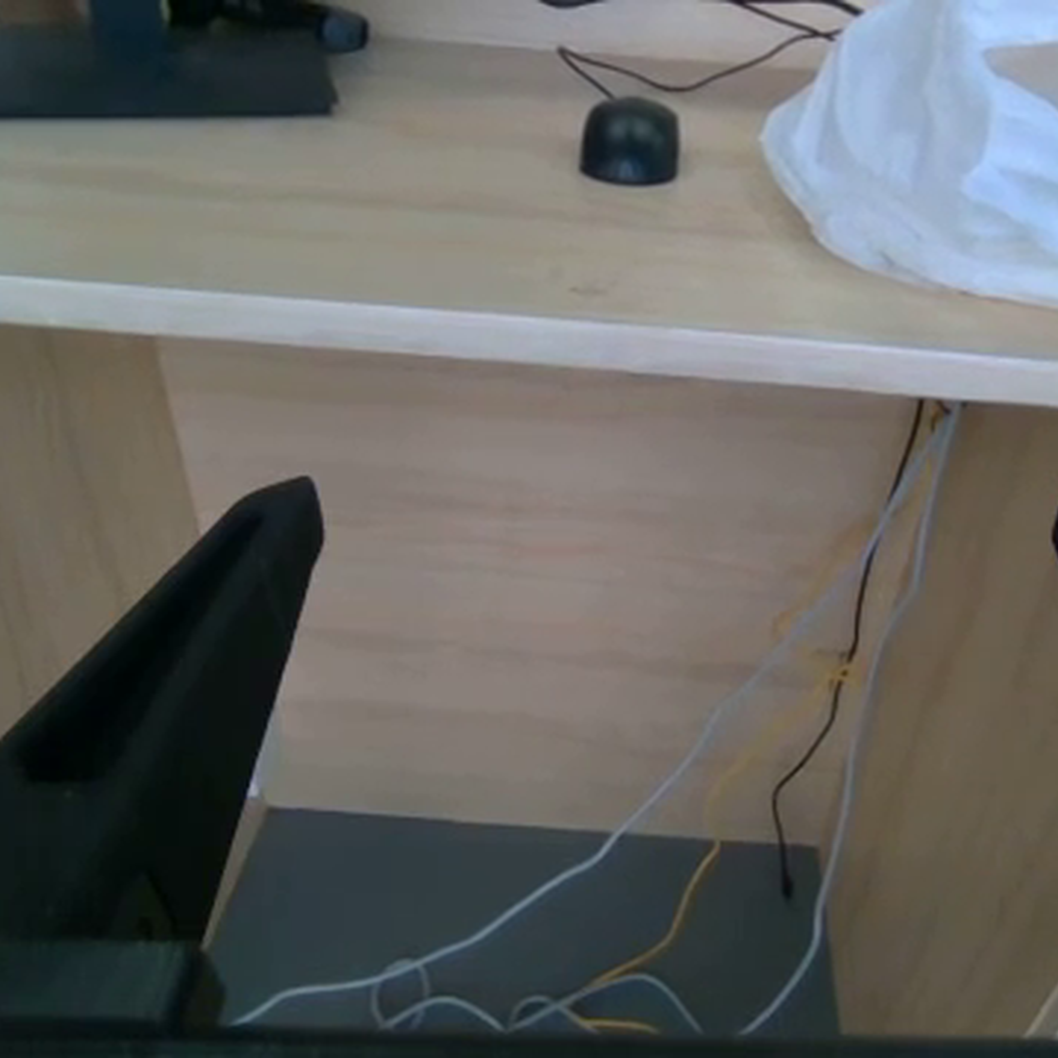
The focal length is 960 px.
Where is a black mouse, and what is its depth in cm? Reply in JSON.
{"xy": [630, 145], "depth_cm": 50.2}
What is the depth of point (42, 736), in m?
0.09
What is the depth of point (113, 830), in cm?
7.6
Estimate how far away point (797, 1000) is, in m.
1.22
